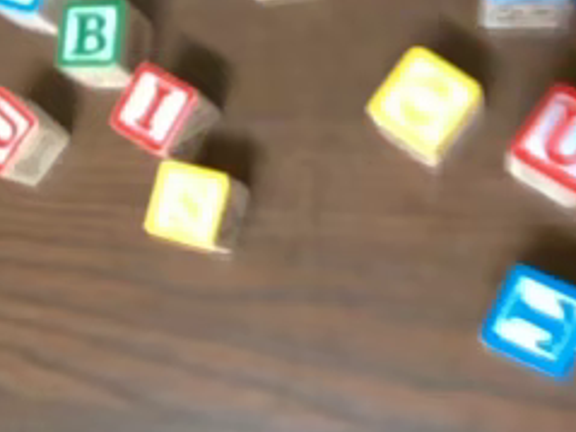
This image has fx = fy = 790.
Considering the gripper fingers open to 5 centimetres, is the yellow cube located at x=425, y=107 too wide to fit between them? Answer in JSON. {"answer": false}
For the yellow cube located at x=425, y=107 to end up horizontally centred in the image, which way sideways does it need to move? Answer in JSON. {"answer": "left"}
